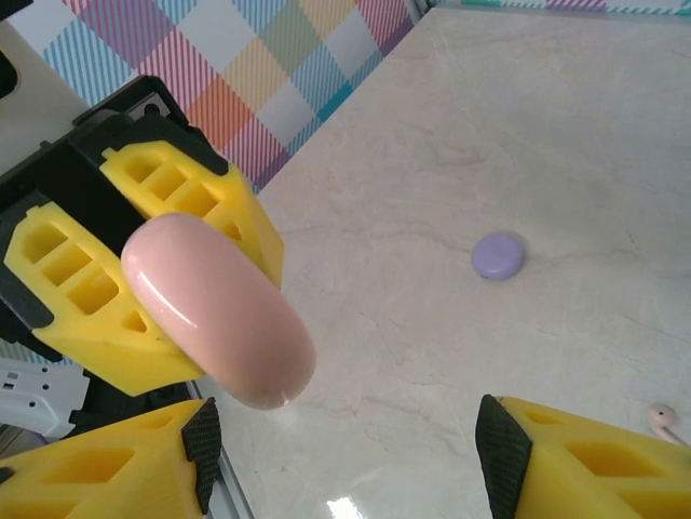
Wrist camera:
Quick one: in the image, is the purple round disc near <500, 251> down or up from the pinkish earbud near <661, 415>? Up
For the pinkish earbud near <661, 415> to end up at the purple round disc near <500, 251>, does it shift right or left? Left
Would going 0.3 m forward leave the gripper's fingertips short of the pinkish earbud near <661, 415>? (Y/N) N
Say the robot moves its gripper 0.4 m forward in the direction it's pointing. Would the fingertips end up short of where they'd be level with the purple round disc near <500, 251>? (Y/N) N
